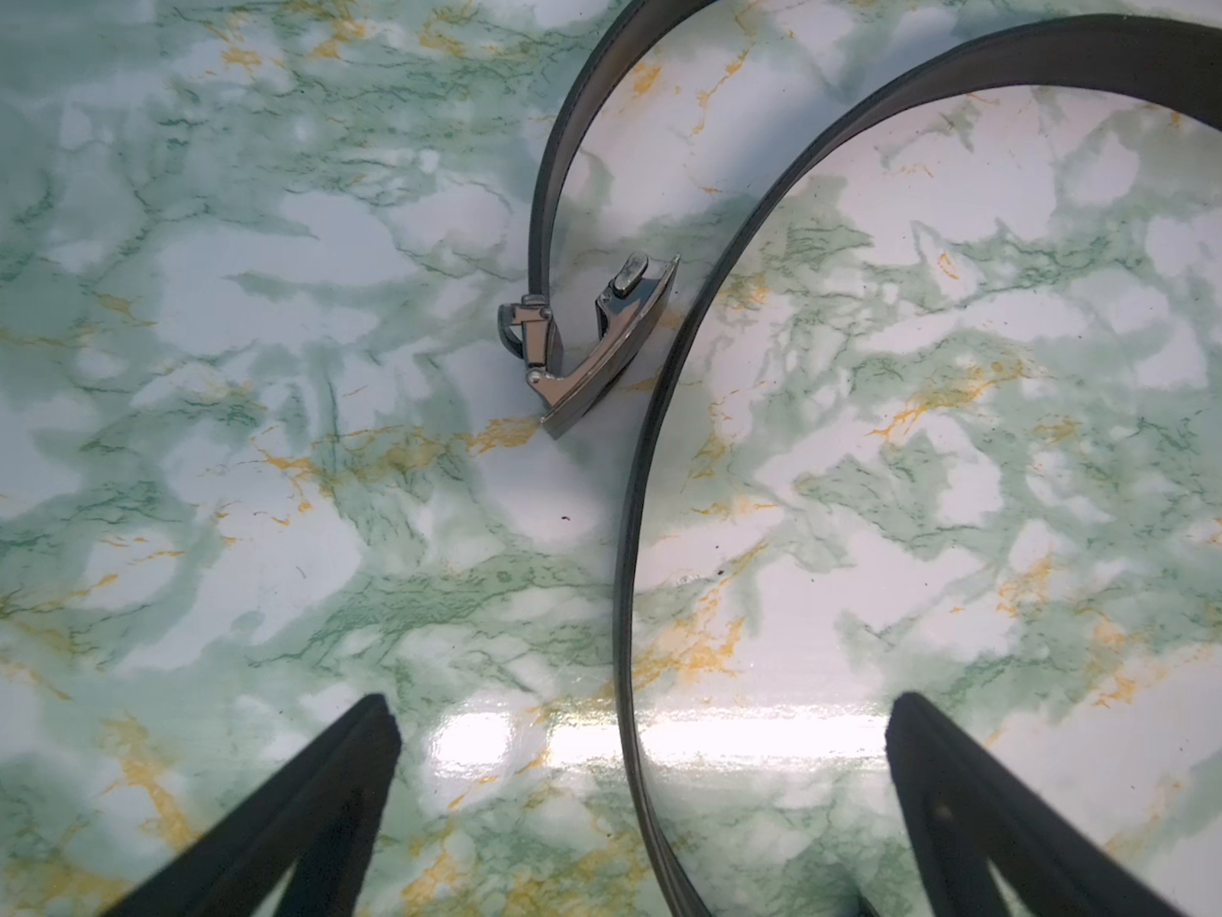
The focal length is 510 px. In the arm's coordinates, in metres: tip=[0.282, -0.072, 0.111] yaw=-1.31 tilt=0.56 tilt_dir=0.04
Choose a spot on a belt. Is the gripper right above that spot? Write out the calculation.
Belt: pixel (1220, 78)
Where the gripper would land: (594, 593)
Offset right in the picture ≈ 0.267 m
Offset up in the picture ≈ 0.202 m
Picture right, in the arm's axes = (cos(yaw), sin(yaw)) = (cos(-1.31), sin(-1.31)) = (0.258, -0.966)
Picture up, in the arm's axes = (-sin(yaw), cos(yaw)) = (0.966, 0.258)
Move = offset right * picture right + offset up * picture up = 0.267 * (0.258, -0.966) + 0.202 * (0.966, 0.258) = (0.264, -0.206) m
New position = tip + move = (0.282, -0.072) + (0.264, -0.206) = (0.546, -0.278) m
Distance to move = sqrt(0.264^2 + (-0.206)^2) = 0.335 m
Lined up (within 0.02 m)? 0.335 >= 0.02, so no
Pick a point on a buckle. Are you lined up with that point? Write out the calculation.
Buckle: pixel (635, 294)
Where the gripper would land: (594, 593)
Offset right in the picture ≈ 0.009 m
Offset up in the picture ≈ 0.096 m
Picture right, in the arm's axes = (cos(yaw), sin(yaw)) = (cos(-1.31), sin(-1.31)) = (0.258, -0.966)
Picture up, in the arm's axes = (-sin(yaw), cos(yaw)) = (0.966, 0.258)
Move = offset right * picture right + offset up * picture up = 0.009 * (0.258, -0.966) + 0.096 * (0.966, 0.258) = (0.095, 0.016) m
New position = tip + move = (0.282, -0.072) + (0.095, 0.016) = (0.377, -0.056) m
Distance to move = sqrt(0.095^2 + 0.016^2) = 0.096 m
Lined up (within 0.02 m)? 0.096 >= 0.02, so no
